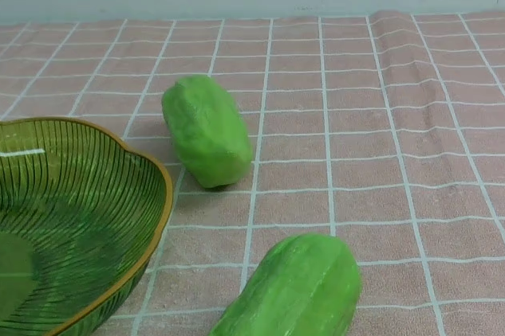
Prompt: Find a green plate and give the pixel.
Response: [112, 181]

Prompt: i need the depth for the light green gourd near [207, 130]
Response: Approximately 0.433 meters

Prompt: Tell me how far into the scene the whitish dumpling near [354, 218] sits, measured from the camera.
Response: No whitish dumpling in this image

